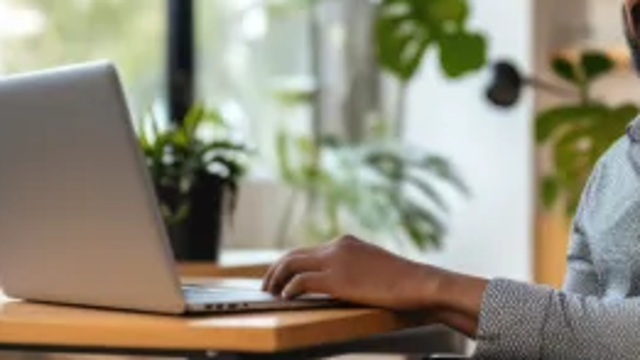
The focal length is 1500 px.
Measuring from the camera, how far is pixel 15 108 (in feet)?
4.79

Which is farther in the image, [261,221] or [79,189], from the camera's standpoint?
[261,221]

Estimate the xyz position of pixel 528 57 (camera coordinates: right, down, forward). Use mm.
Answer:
(744, -439, 5333)

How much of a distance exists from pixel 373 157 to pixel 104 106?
10.7ft

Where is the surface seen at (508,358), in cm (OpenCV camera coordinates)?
(18, 17, 139)

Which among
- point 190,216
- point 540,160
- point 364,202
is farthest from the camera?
point 540,160

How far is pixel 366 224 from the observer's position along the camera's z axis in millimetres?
4528

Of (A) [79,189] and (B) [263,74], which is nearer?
(A) [79,189]

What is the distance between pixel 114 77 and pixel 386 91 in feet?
14.0

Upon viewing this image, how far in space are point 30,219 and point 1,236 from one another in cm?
8

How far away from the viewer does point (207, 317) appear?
1.36 m

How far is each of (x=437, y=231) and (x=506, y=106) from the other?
0.68 meters

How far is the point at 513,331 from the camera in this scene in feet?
4.55

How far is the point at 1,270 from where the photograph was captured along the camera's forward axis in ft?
5.32

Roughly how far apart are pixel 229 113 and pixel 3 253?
3.31 metres

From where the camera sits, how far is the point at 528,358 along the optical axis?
1.38m

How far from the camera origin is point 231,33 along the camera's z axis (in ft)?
16.1

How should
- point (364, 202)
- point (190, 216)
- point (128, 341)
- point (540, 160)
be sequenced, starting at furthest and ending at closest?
point (540, 160)
point (364, 202)
point (190, 216)
point (128, 341)

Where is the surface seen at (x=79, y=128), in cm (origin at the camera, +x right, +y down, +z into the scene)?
(-21, -5, 137)

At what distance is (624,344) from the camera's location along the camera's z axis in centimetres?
134

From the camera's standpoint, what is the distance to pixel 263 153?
16.4ft

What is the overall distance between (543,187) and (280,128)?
92 centimetres
